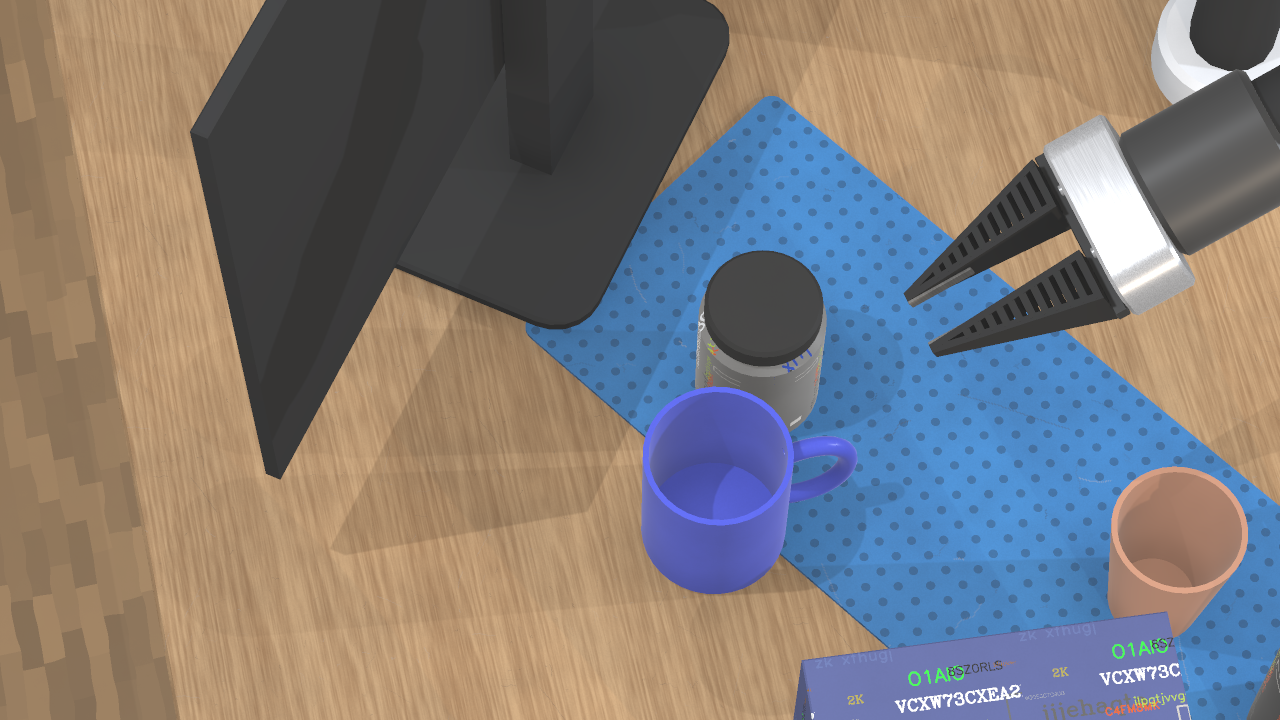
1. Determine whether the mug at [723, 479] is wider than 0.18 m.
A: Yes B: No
B
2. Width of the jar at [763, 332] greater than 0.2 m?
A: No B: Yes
A
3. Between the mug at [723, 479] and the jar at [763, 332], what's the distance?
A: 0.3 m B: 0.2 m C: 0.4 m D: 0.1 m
D
